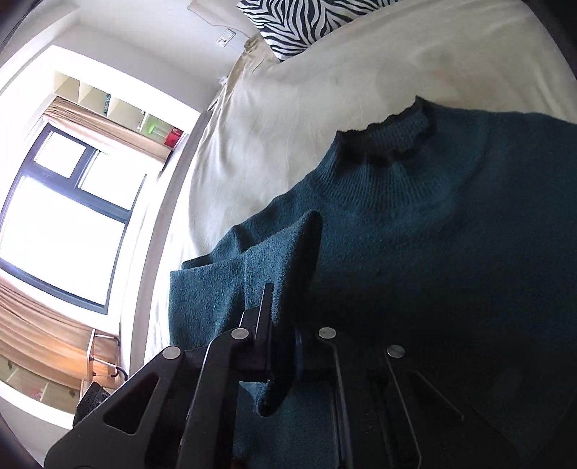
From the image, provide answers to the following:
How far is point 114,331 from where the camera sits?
1.655 metres

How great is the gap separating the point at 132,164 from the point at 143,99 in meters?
0.761

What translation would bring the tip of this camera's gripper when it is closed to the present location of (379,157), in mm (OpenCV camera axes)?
(73, -97, 26)

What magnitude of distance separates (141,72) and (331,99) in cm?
195.4

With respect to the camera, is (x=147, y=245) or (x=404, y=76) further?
(x=147, y=245)

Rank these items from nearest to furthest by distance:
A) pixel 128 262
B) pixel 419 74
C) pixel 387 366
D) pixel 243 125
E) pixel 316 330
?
pixel 387 366 → pixel 316 330 → pixel 419 74 → pixel 243 125 → pixel 128 262

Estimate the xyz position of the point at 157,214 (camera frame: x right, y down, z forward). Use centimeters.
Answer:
(-75.6, -13.1, 118.5)

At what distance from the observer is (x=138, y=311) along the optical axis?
0.980 m

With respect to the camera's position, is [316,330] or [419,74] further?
[419,74]

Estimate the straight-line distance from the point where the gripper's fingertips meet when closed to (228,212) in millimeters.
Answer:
244

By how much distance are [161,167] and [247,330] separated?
2.356 metres

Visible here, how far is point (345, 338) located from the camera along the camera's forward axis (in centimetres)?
7.4

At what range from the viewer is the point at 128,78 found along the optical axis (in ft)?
3.770

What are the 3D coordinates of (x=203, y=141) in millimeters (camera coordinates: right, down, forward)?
(-253, -297, 633)

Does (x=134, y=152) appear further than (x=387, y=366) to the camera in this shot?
Yes

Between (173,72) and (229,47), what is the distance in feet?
1.829

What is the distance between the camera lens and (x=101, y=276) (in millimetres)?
1670

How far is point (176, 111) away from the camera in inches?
60.48

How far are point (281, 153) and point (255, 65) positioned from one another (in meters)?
0.631

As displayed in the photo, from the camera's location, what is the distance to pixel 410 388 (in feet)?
0.159

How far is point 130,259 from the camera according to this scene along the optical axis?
1677 mm

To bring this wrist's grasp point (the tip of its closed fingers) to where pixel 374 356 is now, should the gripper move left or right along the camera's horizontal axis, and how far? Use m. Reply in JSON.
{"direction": "right", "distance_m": 0.032}

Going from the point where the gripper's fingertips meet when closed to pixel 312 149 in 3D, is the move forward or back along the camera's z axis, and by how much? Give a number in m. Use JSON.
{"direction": "forward", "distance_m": 0.118}

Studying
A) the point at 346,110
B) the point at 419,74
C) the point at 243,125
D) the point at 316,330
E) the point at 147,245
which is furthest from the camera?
the point at 147,245

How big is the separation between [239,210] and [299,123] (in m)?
0.151

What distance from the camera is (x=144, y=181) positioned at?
202.6 cm

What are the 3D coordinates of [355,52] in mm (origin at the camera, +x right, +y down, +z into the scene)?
(111, -287, 251)
